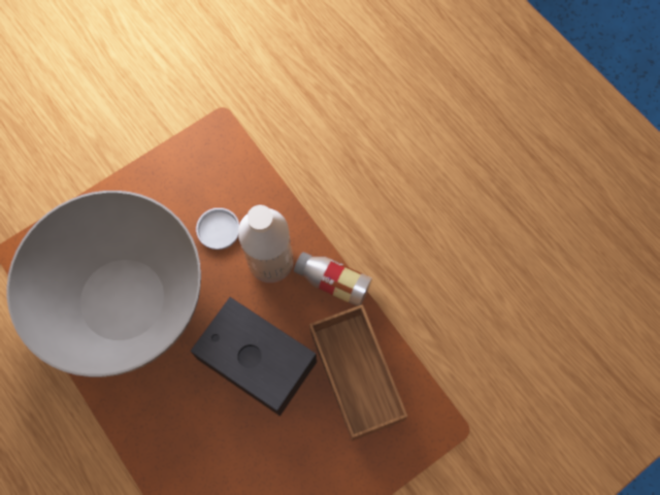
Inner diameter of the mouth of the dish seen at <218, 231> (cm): 6
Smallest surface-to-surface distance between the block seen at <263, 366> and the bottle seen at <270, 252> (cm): 5
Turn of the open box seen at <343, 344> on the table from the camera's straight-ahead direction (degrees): 19
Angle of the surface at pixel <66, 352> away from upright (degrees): 37
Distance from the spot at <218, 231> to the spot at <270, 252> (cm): 16
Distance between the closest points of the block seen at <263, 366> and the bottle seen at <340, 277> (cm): 8
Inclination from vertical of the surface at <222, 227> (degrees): 90
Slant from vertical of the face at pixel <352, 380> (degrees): 90
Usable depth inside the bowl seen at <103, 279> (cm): 9
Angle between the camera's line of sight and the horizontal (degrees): 71
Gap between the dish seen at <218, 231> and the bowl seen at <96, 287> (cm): 5
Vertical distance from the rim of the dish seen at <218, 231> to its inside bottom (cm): 1
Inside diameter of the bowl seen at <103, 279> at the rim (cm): 24
